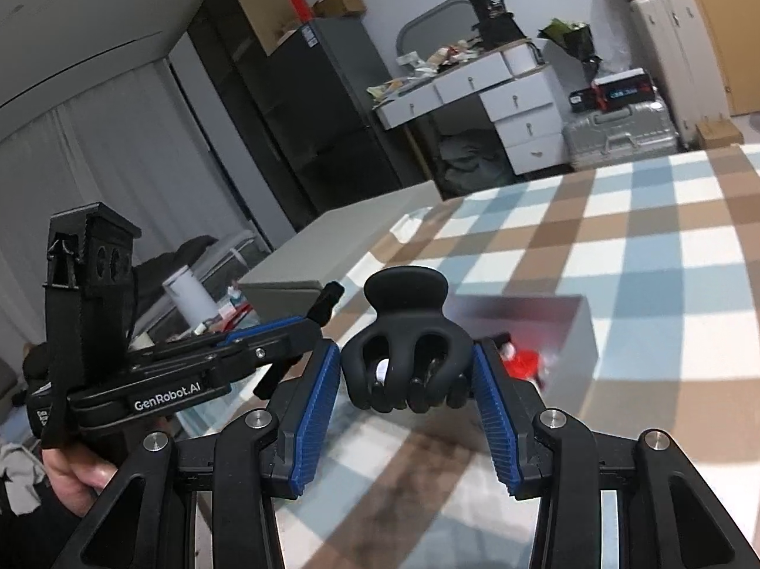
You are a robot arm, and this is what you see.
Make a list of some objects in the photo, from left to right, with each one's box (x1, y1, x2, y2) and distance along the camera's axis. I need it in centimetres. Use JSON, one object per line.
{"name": "white vanity desk", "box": [376, 39, 569, 174], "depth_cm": 152.2}
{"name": "gray storage box", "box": [382, 295, 599, 452], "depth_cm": 23.8}
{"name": "red object", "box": [503, 350, 540, 379], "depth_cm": 25.5}
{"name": "silver suitcase", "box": [564, 101, 678, 170], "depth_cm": 111.1}

